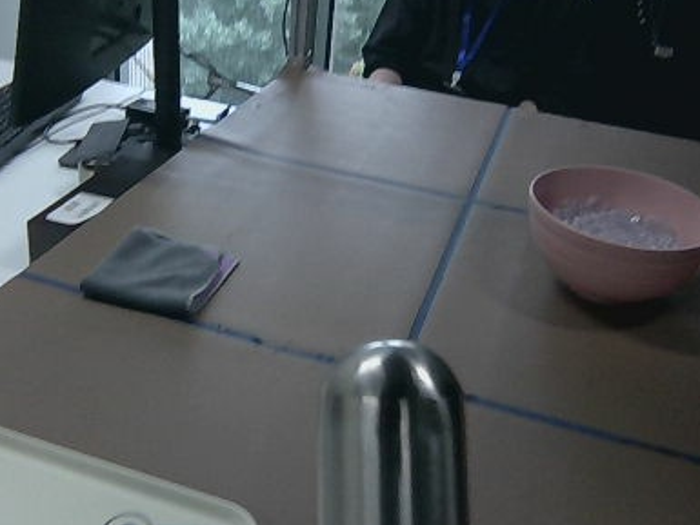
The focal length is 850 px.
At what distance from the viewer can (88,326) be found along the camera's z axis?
2.603ft

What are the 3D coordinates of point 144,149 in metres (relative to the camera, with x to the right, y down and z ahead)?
(-0.315, -0.173, 1.287)

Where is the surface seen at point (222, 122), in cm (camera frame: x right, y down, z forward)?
(-19.2, -21.1, 126.4)

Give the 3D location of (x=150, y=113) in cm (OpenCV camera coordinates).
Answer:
(-33.3, -24.8, 139.3)

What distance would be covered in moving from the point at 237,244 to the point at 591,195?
418 millimetres

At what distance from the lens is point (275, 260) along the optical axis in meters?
0.929

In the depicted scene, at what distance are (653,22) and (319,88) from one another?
0.689 meters

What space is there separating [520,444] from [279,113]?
77.4 centimetres

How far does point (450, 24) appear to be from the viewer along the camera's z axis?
207.8 centimetres

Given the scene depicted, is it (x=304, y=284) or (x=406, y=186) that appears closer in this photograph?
(x=304, y=284)

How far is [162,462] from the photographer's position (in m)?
0.651

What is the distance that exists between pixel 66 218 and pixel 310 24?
2.055 feet

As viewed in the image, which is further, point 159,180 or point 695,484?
point 159,180

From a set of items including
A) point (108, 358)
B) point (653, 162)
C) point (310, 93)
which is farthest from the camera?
point (310, 93)

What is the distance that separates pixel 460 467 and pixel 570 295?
83.1cm

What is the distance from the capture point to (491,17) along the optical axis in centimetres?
200.7

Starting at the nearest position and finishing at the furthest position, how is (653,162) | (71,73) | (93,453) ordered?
(93,453), (71,73), (653,162)

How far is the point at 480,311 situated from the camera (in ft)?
2.883

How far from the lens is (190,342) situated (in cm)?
78.6

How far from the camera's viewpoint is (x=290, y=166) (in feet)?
3.778

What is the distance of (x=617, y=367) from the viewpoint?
815 millimetres

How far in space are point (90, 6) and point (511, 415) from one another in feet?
2.695
